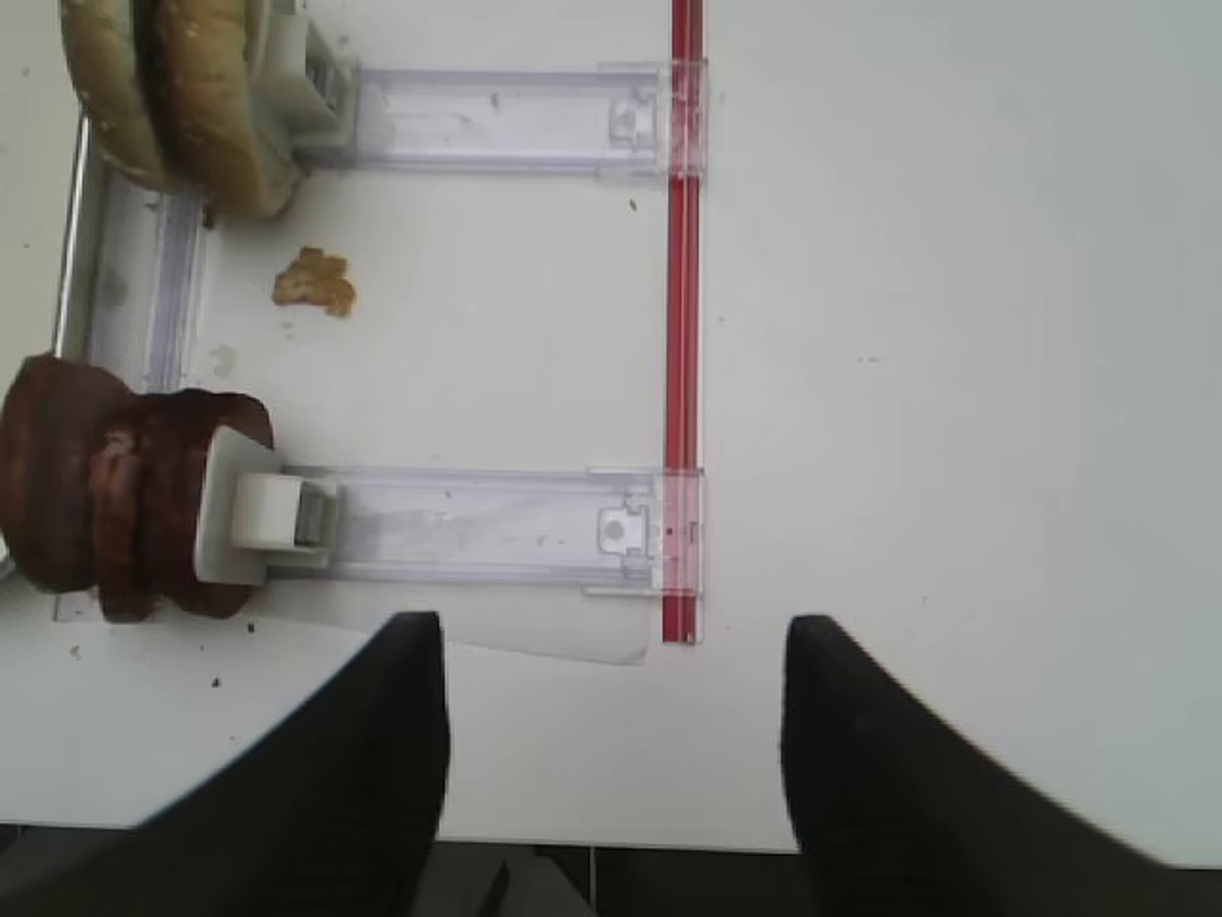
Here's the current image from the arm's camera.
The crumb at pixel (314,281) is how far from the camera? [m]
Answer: 0.302 meters.
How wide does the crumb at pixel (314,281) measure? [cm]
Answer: 2.4 centimeters.
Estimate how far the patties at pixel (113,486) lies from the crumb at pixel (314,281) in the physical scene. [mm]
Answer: 97 millimeters.
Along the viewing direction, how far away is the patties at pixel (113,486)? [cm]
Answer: 23.2 centimeters.
